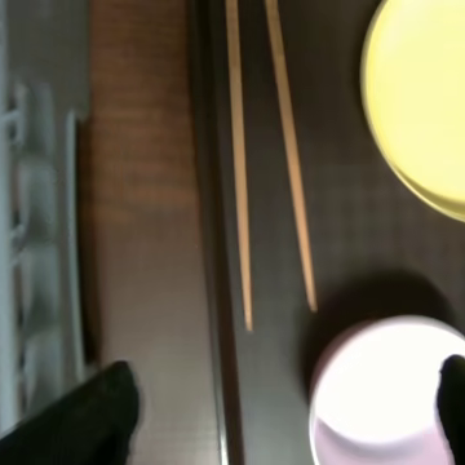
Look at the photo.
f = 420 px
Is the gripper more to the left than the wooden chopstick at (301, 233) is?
yes
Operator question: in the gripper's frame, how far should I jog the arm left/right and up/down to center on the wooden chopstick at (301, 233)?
1.4 cm right and 4.9 cm down
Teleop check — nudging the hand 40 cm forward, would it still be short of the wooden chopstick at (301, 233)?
no
